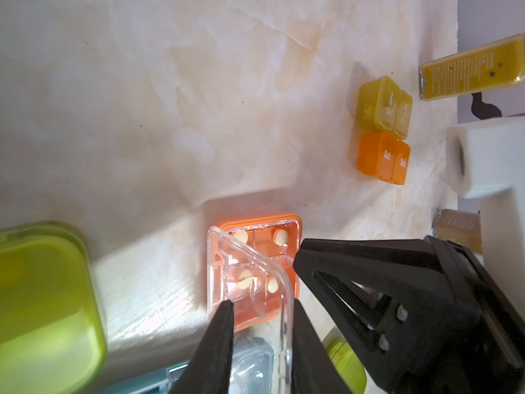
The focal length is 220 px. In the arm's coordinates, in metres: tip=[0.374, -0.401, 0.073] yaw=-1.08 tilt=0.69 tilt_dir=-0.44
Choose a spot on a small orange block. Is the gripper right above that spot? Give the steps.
Small orange block: at (385, 152)
Spot straight below the gripper: (211, 273)
Error right in the image ~ 0.170 m
Error up in the image ~ 0.077 m
Image right, in the arm's axes = (cos(yaw), sin(yaw)) = (cos(-1.08), sin(-1.08)) = (0.471, -0.882)
Image up, in the arm's axes = (-sin(yaw), cos(yaw)) = (0.882, 0.471)
Move = error right * image right + error up * image up = 0.170 * (0.471, -0.882) + 0.077 * (0.882, 0.471) = (0.148, -0.114) m
Target = tip + move = (0.374, -0.401) + (0.148, -0.114) = (0.522, -0.515) m
Length of the move = sqrt(0.148**2 + (-0.114)**2) = 0.187 m
Lined up (within 0.02 m)? 0.187 >= 0.02, so no
